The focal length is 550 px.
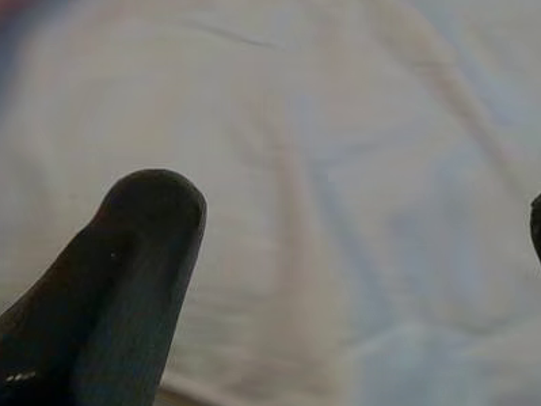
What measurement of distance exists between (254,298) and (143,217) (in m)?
0.199

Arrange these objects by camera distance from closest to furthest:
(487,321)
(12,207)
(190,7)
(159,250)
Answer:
(159,250)
(487,321)
(12,207)
(190,7)

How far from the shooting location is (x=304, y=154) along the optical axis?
31.5 centimetres

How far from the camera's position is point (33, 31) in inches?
15.57

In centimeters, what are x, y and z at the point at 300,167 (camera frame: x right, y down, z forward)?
(1.7, -2.0, 30.9)

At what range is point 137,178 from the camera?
0.336ft

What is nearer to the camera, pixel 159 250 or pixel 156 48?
pixel 159 250

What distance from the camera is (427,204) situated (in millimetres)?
290

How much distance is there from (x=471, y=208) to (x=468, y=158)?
3.3cm

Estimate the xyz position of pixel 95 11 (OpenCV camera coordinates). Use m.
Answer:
(-0.127, -0.140, 0.410)

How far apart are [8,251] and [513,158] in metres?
0.283

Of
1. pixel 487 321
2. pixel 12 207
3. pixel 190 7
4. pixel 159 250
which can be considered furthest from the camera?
pixel 190 7

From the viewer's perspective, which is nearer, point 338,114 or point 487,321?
point 487,321

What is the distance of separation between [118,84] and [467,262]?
0.781 feet

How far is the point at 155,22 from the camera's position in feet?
1.307

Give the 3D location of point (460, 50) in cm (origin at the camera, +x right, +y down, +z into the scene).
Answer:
(12.8, -10.2, 35.6)

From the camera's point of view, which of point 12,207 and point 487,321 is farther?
point 12,207

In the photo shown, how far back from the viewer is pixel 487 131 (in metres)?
0.313

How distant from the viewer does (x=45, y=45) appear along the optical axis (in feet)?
1.267

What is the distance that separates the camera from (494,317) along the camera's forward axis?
0.260 meters

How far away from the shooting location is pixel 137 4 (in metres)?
0.413
